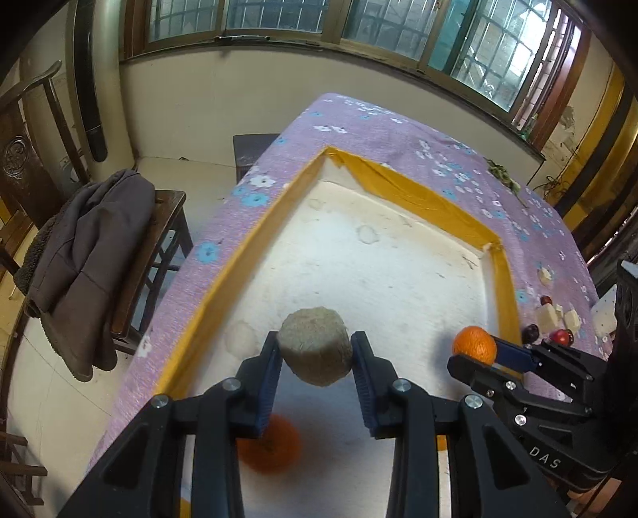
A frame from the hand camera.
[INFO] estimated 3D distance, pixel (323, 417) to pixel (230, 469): 10cm
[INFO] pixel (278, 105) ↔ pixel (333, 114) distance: 91cm
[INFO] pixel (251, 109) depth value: 109cm
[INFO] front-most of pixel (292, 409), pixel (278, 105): pixel (292, 409)
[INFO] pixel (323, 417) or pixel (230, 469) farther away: pixel (323, 417)
